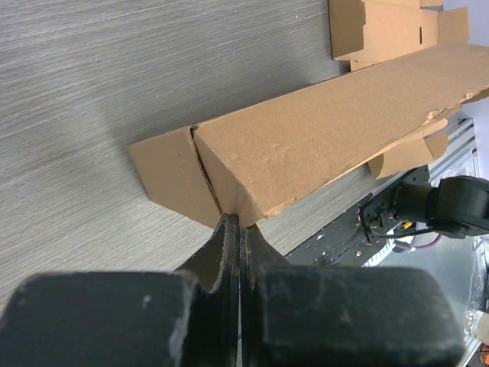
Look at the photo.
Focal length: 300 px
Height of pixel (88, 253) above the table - 0 mm
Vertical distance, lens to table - 319 mm
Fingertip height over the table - 191 mm
